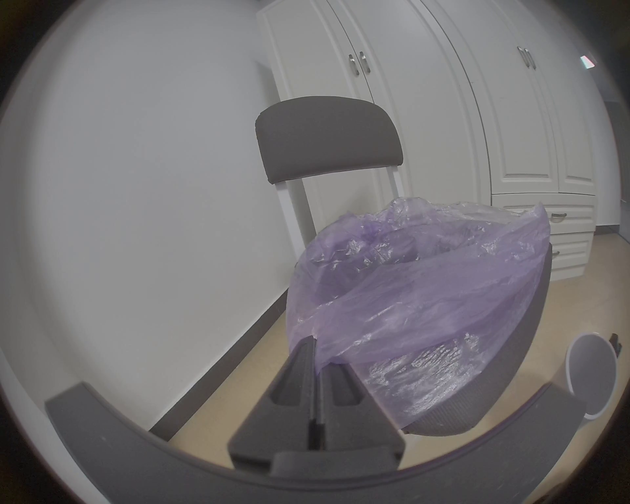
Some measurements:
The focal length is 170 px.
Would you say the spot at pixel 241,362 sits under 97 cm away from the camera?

Yes.

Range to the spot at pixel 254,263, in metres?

0.764 m.

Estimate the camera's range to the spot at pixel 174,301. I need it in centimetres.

44.4 cm.

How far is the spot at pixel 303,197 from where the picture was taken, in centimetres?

81.7 cm.

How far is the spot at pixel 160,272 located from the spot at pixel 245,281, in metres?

0.353 m.

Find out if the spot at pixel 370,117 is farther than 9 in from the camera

Yes.

